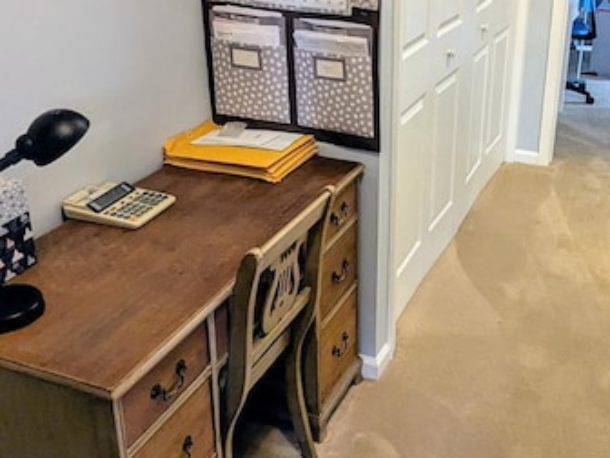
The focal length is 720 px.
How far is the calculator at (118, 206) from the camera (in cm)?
166.2
